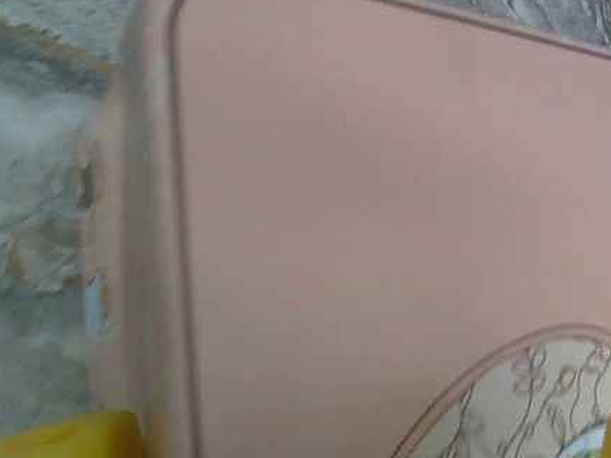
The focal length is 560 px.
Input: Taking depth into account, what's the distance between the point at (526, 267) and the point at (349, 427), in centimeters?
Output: Approximately 5.1 cm.
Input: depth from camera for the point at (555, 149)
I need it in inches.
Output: Its depth is about 4.7 in.
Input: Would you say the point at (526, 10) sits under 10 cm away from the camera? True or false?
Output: False.
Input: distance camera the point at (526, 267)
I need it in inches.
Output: It's about 4.4 in away.
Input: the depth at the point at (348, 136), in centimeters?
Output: Close to 9.6 cm.
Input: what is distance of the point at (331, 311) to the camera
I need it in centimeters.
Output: It's about 9.0 cm away.
